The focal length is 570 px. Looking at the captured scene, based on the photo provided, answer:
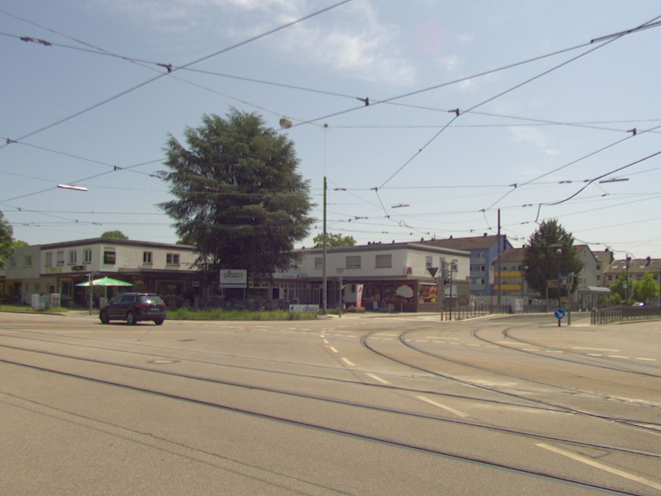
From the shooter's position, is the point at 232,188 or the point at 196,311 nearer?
the point at 196,311

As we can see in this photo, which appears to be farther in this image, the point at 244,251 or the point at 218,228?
the point at 244,251

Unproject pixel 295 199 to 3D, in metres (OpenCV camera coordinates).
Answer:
(-3.17, -4.19, 50.75)

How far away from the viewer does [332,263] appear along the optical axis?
64.6 m

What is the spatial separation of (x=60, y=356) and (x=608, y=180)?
31.0 metres

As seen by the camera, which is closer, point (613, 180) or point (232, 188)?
point (613, 180)

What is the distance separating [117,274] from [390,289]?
1131 inches

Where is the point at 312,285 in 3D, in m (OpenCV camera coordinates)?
(-2.17, 4.53, 69.16)

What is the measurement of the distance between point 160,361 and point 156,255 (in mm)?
50834

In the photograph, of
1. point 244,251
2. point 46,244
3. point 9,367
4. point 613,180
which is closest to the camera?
point 9,367

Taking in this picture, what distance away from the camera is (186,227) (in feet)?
161

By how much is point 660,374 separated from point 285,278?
54544 millimetres

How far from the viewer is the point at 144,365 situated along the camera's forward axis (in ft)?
38.9

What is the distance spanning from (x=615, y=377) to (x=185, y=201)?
170ft

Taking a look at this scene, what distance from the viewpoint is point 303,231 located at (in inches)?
2205

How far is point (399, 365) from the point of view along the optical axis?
41.2 ft

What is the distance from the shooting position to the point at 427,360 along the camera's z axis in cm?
1391

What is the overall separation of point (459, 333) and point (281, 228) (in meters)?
27.0

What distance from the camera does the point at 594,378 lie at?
10.9 m

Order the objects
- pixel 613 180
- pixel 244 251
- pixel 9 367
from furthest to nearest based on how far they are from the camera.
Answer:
pixel 244 251 → pixel 613 180 → pixel 9 367

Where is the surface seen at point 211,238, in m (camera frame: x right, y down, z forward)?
(-10.68, -0.78, 50.90)

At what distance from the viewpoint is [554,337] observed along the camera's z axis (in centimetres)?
2504

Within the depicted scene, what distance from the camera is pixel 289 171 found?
5366cm
